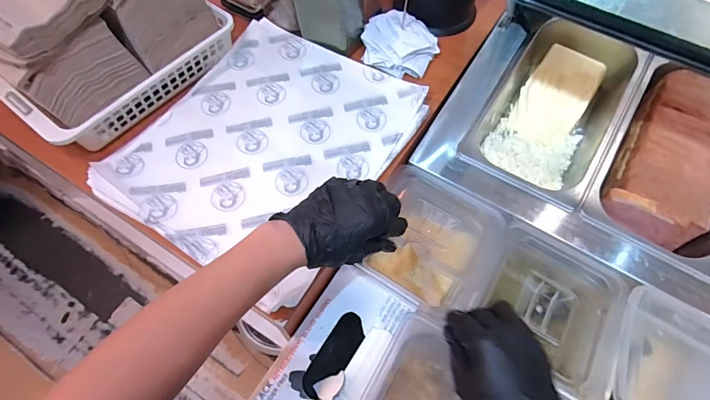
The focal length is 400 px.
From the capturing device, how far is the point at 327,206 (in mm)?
366

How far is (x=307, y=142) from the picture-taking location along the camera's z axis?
1.750ft

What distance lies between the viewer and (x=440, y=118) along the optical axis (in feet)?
1.900

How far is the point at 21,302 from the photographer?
1245mm

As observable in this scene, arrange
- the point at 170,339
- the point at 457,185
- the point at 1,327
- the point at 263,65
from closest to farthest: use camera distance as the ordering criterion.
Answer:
the point at 170,339 → the point at 457,185 → the point at 263,65 → the point at 1,327

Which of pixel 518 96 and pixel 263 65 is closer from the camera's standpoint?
pixel 263 65

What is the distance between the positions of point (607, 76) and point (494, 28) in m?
0.194

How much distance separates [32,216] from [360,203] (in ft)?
5.049

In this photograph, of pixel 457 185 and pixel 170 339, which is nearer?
pixel 170 339

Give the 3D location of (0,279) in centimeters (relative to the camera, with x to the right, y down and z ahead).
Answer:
(-115.6, 26.0, 129.2)

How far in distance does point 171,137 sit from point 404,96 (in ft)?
1.068

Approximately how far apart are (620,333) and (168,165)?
0.572 m

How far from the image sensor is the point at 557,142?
0.625 meters

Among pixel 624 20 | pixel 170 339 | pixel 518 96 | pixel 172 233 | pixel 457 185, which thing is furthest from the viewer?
pixel 518 96

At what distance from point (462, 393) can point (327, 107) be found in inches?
15.51

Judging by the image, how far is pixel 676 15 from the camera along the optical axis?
304mm

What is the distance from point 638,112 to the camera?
58.1 cm

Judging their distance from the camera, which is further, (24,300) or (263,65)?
(24,300)

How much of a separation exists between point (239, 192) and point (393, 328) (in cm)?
25.2

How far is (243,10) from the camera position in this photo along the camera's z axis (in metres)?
0.674

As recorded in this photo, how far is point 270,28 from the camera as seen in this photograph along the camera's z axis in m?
0.629

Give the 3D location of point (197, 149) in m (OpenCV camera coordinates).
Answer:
(-0.208, -0.067, 0.523)

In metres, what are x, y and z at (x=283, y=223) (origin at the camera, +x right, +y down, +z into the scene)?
(-0.064, 0.021, 0.359)
